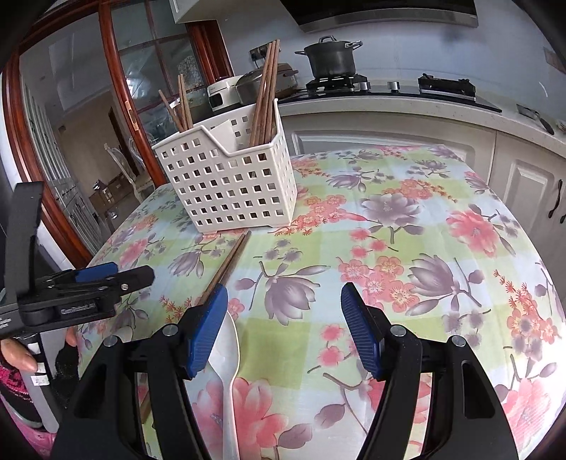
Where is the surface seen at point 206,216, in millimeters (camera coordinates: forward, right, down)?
(281, -104, -23)

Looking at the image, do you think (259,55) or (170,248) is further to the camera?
(259,55)

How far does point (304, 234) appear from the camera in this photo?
25.5 cm

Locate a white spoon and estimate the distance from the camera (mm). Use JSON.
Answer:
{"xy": [228, 357], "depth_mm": 154}

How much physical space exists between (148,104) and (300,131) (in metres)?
1.126

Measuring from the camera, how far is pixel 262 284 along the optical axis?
8.34 inches

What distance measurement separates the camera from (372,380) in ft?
0.386

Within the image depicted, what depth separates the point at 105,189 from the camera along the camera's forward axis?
13.479ft

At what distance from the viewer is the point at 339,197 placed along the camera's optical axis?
297 millimetres

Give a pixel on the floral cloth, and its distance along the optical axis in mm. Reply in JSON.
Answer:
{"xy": [407, 218], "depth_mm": 231}

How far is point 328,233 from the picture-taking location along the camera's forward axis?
0.246 m

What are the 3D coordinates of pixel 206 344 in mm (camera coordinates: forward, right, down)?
(82, -34, 48)

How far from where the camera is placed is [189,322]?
0.082m

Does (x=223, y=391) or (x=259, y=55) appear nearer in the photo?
(x=223, y=391)

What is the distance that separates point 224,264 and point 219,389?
0.464 ft

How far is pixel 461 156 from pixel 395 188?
368 mm

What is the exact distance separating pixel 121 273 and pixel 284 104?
2.501ft

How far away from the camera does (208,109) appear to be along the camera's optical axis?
143.0 centimetres

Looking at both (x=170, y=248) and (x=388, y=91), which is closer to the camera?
(x=170, y=248)

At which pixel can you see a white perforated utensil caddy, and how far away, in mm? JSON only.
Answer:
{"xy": [230, 184], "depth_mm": 241}

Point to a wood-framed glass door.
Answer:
(131, 111)

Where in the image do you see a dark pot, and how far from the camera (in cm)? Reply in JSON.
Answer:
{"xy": [331, 56], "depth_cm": 61.8}
